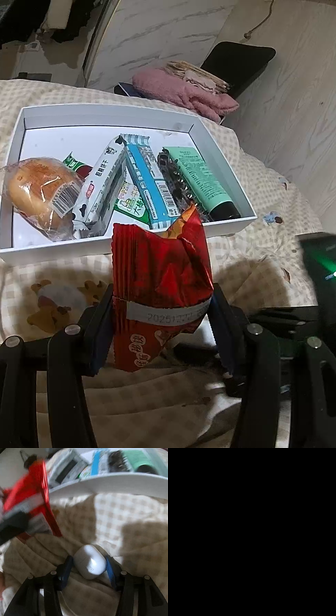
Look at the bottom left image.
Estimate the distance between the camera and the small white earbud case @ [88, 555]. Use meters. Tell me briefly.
Estimated at 0.103 m.
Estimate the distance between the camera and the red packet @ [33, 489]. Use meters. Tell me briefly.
Estimated at 0.052 m.
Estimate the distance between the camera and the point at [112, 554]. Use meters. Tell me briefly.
Estimated at 0.105 m.
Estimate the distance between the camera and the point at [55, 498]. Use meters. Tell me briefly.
Estimated at 0.155 m.
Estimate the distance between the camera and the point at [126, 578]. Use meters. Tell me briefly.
Estimated at 0.061 m.
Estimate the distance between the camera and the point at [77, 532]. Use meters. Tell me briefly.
Estimated at 0.132 m.
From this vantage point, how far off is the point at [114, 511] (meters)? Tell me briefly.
0.105 m.
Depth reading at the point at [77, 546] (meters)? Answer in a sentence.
That's 0.128 m.
